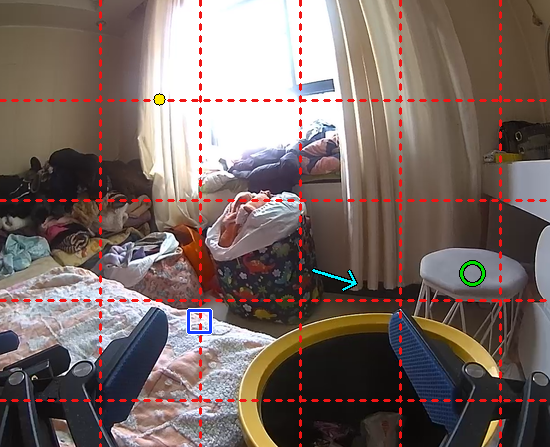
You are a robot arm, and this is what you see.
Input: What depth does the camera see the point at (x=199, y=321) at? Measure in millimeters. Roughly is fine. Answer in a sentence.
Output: The range from the camera to the point at (x=199, y=321) is 411 millimeters.
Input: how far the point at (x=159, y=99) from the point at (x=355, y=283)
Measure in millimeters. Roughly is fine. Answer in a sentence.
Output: As the crow flies, the point at (x=159, y=99) to the point at (x=355, y=283) is 1793 millimeters.
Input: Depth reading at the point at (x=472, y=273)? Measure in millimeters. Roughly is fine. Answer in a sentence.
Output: Along the camera's viewing axis, the point at (x=472, y=273) is 585 millimeters out.
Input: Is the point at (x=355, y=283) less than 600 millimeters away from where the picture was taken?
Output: no
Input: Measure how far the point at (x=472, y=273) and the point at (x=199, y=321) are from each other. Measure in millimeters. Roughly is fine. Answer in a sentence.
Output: As the crow flies, the point at (x=472, y=273) to the point at (x=199, y=321) is 675 millimeters.
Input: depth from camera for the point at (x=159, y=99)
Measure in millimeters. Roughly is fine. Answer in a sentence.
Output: The distance between the lens and the point at (x=159, y=99) is 1743 millimeters.
